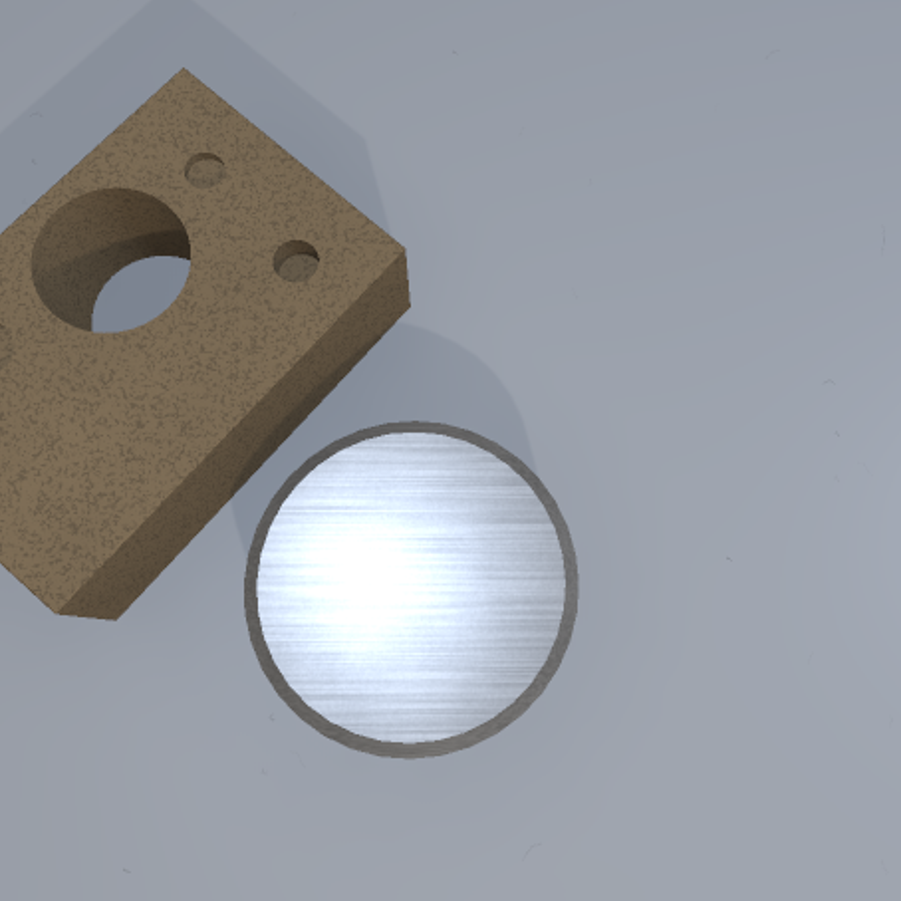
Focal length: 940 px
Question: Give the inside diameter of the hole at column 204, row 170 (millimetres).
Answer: 11 mm

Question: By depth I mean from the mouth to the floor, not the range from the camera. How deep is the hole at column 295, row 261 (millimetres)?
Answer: 9 mm

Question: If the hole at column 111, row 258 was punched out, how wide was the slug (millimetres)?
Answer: 40 mm

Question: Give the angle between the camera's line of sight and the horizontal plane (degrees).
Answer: 78 deg

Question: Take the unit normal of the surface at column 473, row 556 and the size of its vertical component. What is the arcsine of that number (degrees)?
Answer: 90 deg

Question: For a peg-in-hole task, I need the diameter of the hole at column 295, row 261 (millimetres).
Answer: 12 mm

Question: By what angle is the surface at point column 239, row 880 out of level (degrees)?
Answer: 0 deg

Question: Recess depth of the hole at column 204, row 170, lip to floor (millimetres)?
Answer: 4 mm

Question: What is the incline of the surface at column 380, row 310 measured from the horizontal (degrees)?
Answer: 90 deg

